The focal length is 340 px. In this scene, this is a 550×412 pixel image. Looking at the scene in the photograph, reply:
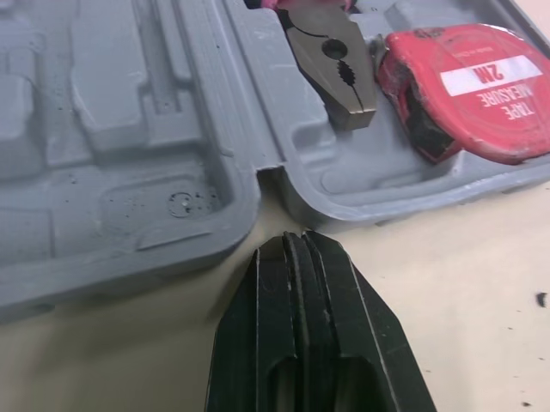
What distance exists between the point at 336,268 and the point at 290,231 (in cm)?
3.0

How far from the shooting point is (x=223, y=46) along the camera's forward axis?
10.9 cm

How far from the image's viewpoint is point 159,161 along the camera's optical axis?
0.097 m

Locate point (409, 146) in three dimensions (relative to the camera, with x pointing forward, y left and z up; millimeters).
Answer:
(114, -46, 20)

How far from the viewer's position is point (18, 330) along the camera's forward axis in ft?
0.275

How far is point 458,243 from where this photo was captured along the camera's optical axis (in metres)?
0.110

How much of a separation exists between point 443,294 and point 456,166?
0.039 m

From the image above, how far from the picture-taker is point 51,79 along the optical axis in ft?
0.329

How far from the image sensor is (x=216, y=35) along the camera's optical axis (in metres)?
0.111

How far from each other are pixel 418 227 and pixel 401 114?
0.130 ft

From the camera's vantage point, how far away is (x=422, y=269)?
0.105 meters

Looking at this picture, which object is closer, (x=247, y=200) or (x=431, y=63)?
(x=247, y=200)

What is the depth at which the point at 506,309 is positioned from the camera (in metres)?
0.103

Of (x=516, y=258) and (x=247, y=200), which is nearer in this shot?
(x=247, y=200)

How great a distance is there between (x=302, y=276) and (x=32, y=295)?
5.4cm

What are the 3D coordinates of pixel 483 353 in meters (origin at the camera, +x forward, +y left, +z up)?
(0.096, -0.060, -0.043)

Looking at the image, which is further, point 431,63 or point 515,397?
point 431,63

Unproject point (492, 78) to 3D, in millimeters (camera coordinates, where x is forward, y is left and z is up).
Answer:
(111, -72, 42)

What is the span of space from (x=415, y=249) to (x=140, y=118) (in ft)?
0.303

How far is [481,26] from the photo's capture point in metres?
0.123

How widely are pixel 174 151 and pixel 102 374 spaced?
0.199 feet
